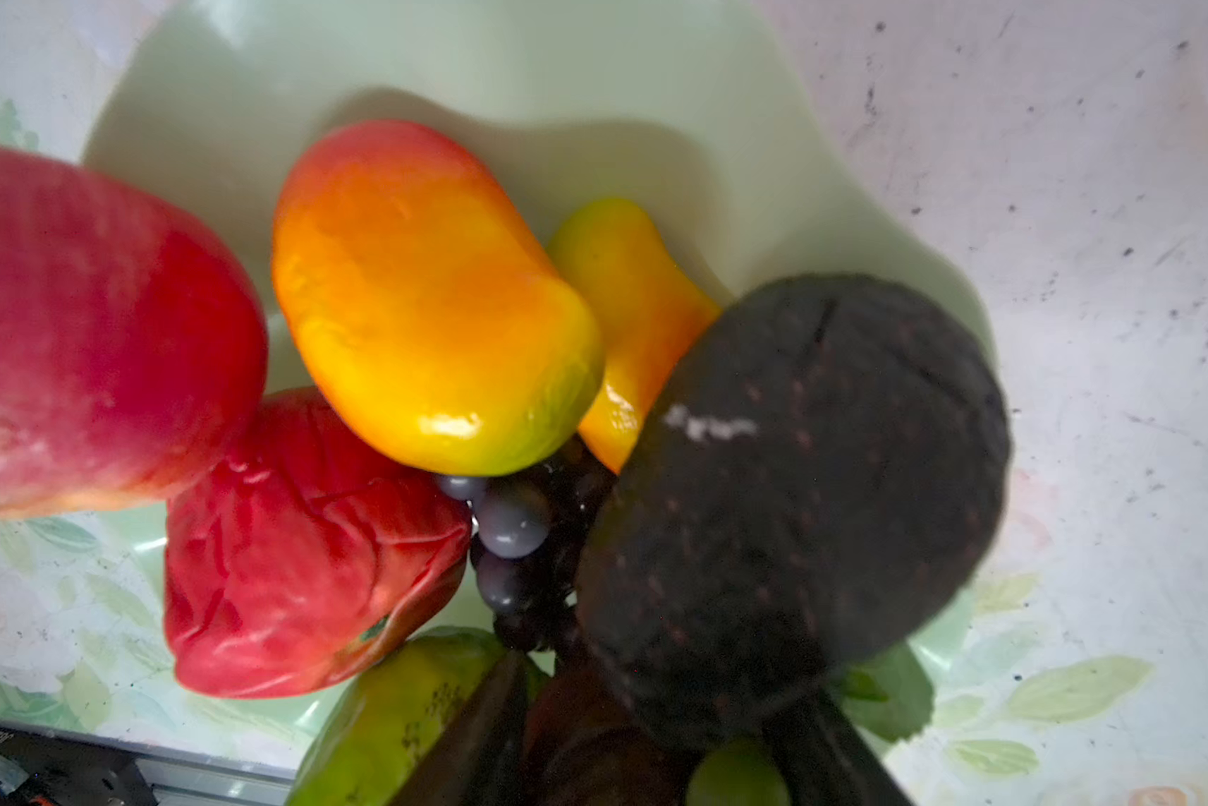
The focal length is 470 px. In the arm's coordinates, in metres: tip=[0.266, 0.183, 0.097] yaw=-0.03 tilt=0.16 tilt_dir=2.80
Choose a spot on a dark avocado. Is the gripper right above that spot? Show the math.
Dark avocado: pixel (719, 539)
Spot straight below the gripper: (641, 679)
Gap right in the picture ≈ 0.014 m
Gap up in the picture ≈ 0.043 m
Picture right, in the arm's axes = (cos(yaw), sin(yaw)) = (cos(-0.03), sin(-0.03)) = (1.000, -0.030)
Picture up, in the arm's axes = (-sin(yaw), cos(yaw)) = (0.030, 1.000)
Move = gap right × picture right + gap up × picture up = 0.014 × (1.000, -0.030) + 0.043 × (0.030, 1.000) = (0.015, 0.043) m
Target = tip + move = (0.266, 0.183) + (0.015, 0.043) = (0.281, 0.226) m
Distance to move = √(0.015² + 0.043²) = 0.046 m
Lined up (within 0.02 m)? 0.046 ≥ 0.02, so no
